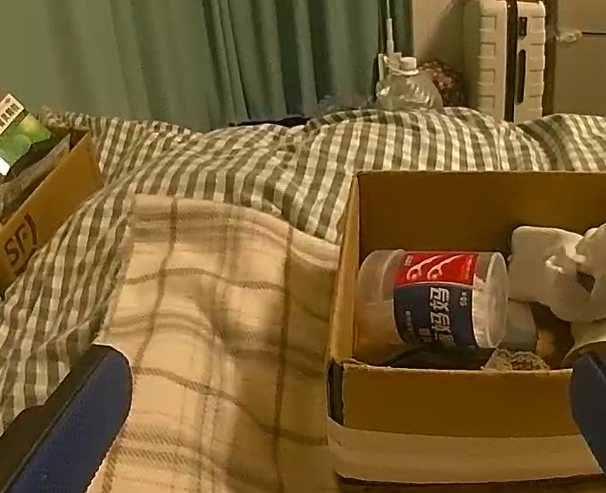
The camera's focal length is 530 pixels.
Range to the spot at pixel (263, 135) (cm)? Answer in JSON.
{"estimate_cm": 60}
What's the distance to the spot at pixel (208, 125) from the camera position (cm)? Answer in JSON.
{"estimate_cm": 229}
Could you estimate how far the spot at pixel (489, 419) is from the camera (cm)? Answer in JSON.
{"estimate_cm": 22}
i need the depth for the spot at pixel (421, 187)
(in cm) Answer in JSON.
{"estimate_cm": 36}
From the camera, how far is the spot at pixel (22, 67) (cm)? Answer in JSON.
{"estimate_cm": 94}
Okay, the spot at pixel (421, 419) versus the spot at pixel (260, 295): which one's closer to the camera? Answer in JSON.
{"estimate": "spot at pixel (421, 419)"}
